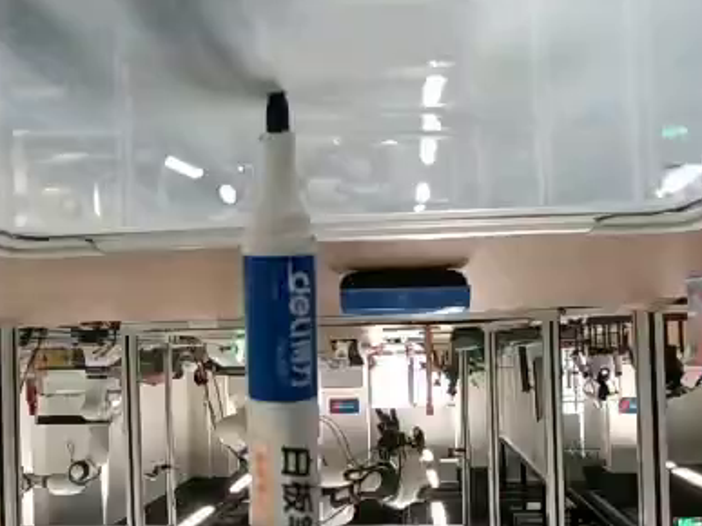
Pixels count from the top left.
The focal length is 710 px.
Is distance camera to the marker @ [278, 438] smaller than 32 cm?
yes

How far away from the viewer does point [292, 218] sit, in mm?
It's about 126 mm away.

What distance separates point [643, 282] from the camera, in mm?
738 mm, roughly.

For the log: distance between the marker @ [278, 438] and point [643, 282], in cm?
Just about 68.8 cm.

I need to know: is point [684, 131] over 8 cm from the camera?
yes

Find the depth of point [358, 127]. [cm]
It's 16.9 cm away.

